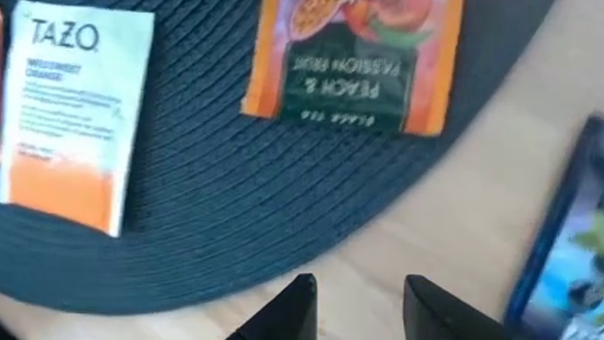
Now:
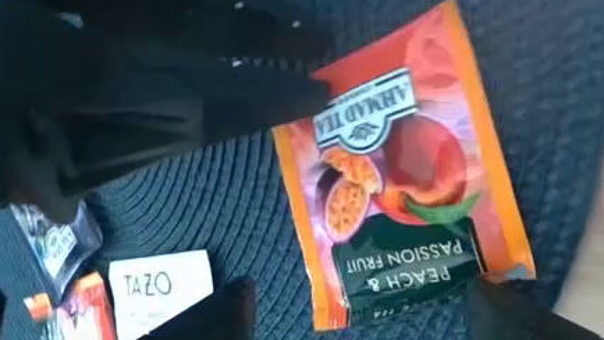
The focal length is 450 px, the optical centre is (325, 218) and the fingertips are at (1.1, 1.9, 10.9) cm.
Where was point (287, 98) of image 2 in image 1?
out of view
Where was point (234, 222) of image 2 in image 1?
out of view
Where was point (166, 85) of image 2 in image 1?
out of view
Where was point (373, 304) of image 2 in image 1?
[304, 104]
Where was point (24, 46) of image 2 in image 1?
out of view
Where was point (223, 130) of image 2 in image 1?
out of view
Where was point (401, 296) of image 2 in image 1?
[330, 103]
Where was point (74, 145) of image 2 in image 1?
out of view
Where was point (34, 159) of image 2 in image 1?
out of view
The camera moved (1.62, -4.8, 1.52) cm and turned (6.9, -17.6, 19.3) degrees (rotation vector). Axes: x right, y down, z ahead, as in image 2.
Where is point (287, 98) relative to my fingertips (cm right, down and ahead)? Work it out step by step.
Match in image 1: out of view, so can't triangulate
Depth ≈ 12.9 cm
Right of the camera = (x - centre x) · depth / focal length = (287 - 325) · 12.9 / 450 = -1.1 cm
Down from the camera = (y - centre y) · depth / focal length = (98 - 218) · 12.9 / 450 = -3.4 cm
From the fingertips = (right, down, depth) - fingertips = (-1.1, -3.4, 12.9) - (1.1, 1.9, 10.9) = (-2.2, -5.3, 2.0) cm
Would closing now pinch that exact spot? no
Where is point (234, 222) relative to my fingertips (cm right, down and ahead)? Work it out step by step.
Match in image 1: out of view, so can't triangulate
Depth ≈ 15.8 cm
Right of the camera = (x - centre x) · depth / focal length = (234 - 325) · 15.8 / 450 = -3.2 cm
Down from the camera = (y - centre y) · depth / focal length = (222 - 218) · 15.8 / 450 = 0.1 cm
From the fingertips = (right, down, depth) - fingertips = (-3.2, 0.1, 15.8) - (1.1, 1.9, 10.9) = (-4.3, -1.8, 4.9) cm
Would closing now pinch that exact spot? no
